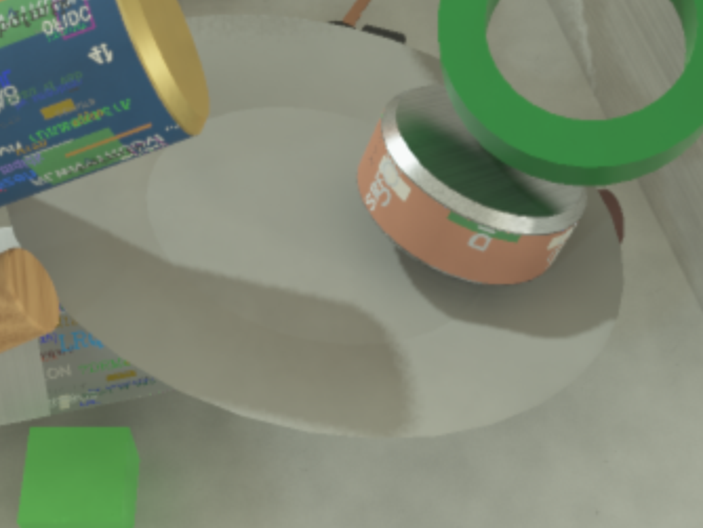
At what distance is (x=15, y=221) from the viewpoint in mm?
375

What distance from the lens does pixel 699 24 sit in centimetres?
38.7

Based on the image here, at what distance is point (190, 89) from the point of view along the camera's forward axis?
334mm

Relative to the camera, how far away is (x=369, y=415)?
0.35 metres
